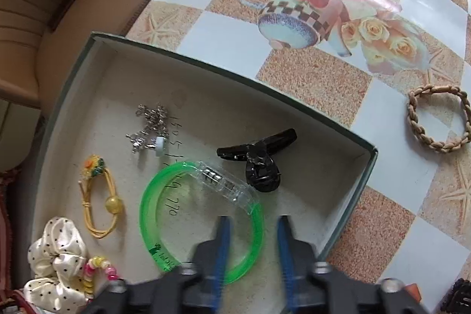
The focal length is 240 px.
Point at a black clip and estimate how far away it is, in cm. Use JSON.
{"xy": [261, 170], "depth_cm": 12.1}
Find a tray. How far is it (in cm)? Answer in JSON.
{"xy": [219, 107], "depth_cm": 14.2}
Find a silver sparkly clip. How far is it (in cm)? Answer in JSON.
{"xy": [155, 116], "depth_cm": 14.6}
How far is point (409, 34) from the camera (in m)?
0.123
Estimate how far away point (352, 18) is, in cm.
13.2
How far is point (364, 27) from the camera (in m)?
0.131
